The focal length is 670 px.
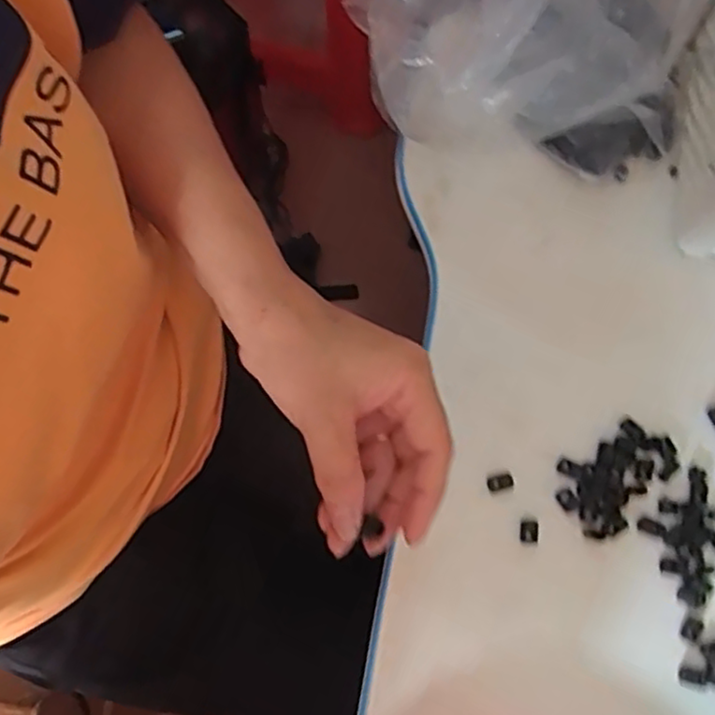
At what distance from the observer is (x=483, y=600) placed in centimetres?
40.3

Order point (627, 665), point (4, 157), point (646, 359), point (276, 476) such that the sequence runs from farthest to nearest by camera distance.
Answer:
point (276, 476)
point (646, 359)
point (627, 665)
point (4, 157)

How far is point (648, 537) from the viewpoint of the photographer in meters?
0.41

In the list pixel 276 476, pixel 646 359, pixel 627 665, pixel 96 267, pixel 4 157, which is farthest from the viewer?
pixel 276 476

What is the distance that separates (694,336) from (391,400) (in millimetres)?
256

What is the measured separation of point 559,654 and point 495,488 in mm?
101

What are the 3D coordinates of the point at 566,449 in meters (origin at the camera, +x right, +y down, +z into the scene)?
(0.131, 0.058, 0.421)

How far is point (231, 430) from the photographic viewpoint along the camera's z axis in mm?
492

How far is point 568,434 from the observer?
0.42 meters

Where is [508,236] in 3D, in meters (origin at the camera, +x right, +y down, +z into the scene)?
(0.108, -0.087, 0.481)

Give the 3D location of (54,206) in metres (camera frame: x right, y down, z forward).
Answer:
(-0.119, -0.060, 0.265)

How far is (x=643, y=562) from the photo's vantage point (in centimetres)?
40.8

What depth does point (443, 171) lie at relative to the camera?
0.47m

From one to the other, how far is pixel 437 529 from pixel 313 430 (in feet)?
0.50

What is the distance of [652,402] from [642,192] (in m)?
0.15

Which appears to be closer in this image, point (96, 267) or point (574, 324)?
point (96, 267)

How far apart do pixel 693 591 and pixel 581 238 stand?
24.1cm

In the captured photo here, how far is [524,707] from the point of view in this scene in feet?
1.28

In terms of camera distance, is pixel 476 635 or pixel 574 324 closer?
pixel 476 635

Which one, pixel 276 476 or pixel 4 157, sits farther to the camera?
pixel 276 476

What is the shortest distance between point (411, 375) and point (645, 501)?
20.7 centimetres

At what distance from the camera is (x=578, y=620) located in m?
0.40

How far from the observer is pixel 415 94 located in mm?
417
